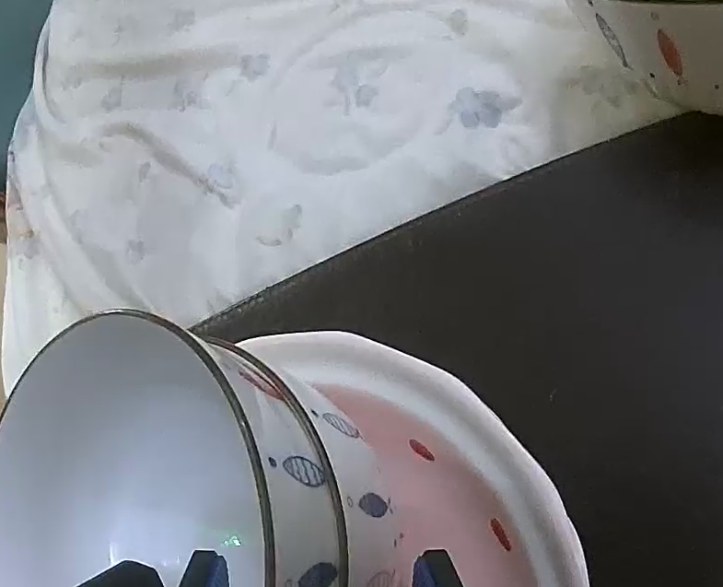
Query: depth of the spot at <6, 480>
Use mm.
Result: 135
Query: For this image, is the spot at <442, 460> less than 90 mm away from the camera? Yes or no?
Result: No.
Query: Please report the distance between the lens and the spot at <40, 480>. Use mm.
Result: 140
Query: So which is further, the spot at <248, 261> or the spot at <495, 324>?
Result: spot at <248, 261>
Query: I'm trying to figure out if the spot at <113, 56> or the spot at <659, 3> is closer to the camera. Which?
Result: spot at <659, 3>
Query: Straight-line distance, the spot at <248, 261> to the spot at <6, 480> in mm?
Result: 148
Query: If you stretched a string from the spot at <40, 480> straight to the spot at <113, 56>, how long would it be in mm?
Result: 362
